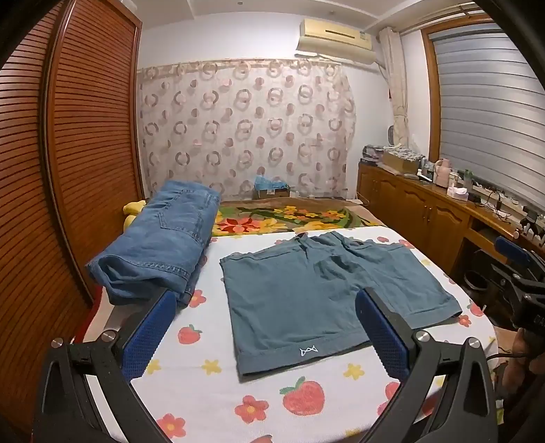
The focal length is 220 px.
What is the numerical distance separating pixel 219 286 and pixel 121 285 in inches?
6.43

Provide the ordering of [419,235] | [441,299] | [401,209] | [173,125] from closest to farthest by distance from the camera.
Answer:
[441,299], [419,235], [401,209], [173,125]

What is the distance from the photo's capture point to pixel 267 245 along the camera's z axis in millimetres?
479

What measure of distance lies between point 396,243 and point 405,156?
63.46 inches

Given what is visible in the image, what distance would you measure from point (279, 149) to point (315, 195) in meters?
0.603

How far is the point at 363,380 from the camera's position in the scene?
0.186 meters

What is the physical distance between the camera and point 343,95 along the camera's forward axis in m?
1.894

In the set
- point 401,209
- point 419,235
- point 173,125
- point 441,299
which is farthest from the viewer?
point 173,125

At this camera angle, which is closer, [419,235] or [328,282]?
[328,282]

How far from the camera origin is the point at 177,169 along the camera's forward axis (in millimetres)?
1960

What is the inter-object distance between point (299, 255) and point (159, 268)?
0.867 ft

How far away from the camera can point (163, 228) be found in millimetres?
333

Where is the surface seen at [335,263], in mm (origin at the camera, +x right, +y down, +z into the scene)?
(118, 77, 391)

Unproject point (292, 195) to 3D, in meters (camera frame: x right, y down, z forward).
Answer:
(0.201, -0.263, 2.187)

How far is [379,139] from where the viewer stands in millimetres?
2096

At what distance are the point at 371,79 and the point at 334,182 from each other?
4.298 ft

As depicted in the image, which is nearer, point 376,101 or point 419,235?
point 419,235

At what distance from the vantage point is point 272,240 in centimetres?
49.4

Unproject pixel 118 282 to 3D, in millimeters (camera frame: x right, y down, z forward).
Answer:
(-216, 84, 239)

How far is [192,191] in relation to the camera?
428 millimetres

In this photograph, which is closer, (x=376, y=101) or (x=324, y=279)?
(x=324, y=279)

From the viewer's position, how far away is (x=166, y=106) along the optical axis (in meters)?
1.710

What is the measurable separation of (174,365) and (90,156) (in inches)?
33.41
